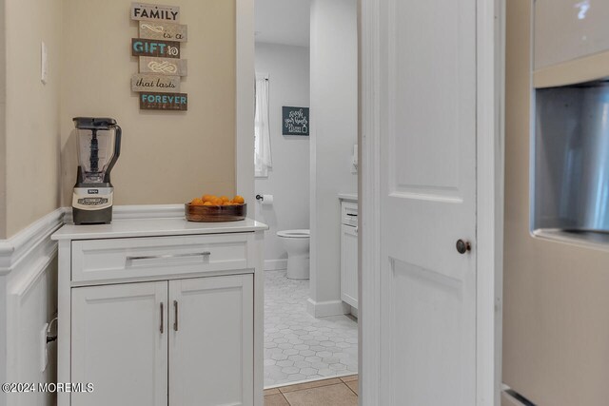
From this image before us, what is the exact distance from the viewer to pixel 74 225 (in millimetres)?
1933

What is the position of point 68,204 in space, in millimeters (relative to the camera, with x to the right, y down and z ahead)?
(-1102, 9, 2113)

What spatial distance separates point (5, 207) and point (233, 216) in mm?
1015

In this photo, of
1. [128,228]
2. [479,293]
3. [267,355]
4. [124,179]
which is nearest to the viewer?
[479,293]

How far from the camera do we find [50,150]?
185 cm

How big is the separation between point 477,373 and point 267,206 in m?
4.41

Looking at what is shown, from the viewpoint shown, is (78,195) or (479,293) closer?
(479,293)

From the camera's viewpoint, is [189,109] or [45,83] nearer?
[45,83]

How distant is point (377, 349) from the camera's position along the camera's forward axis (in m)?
1.55

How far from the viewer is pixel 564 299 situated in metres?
0.70

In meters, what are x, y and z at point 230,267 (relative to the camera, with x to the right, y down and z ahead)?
(-0.31, 0.27, 1.90)

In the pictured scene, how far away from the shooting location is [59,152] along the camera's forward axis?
80.8 inches

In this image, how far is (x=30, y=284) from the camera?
4.45ft

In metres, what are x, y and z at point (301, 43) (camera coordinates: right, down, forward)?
(-0.04, -1.90, 5.39)

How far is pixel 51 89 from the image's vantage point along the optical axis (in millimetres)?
1854

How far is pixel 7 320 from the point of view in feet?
3.71

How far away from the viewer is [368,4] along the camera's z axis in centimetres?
158

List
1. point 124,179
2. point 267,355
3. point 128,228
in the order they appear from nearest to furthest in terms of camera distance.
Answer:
point 128,228 → point 124,179 → point 267,355

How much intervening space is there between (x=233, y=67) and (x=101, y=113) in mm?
693

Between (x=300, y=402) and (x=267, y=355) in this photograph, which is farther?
(x=267, y=355)

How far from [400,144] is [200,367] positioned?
1.20 m

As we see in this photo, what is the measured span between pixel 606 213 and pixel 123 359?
5.44 feet

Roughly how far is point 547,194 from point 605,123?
0.45 ft
